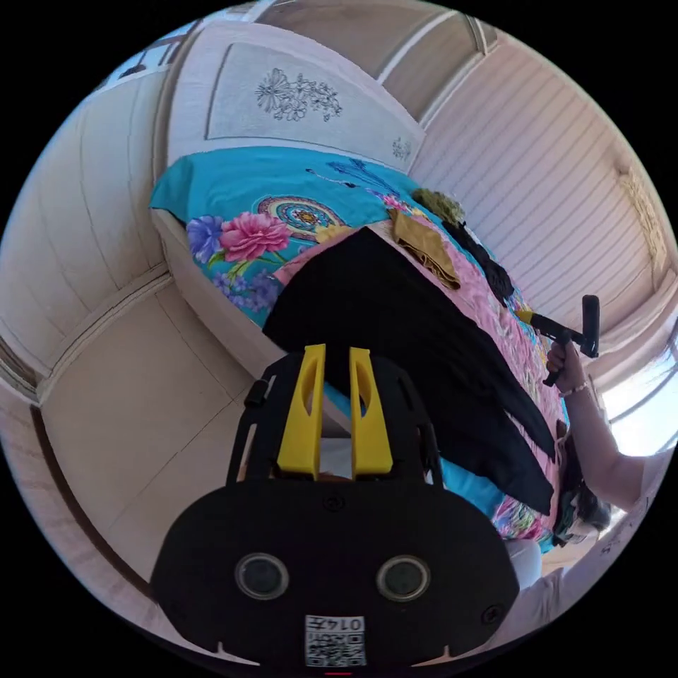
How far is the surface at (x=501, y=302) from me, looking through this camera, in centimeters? Approximately 83.8 centimeters.
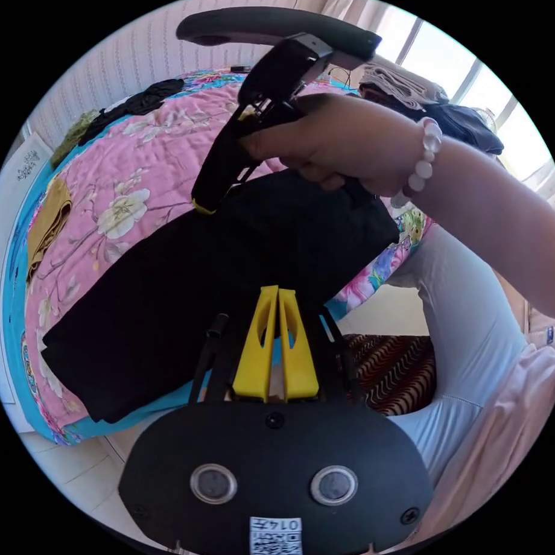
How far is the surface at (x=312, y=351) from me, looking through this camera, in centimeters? Approximately 7.4 centimeters.
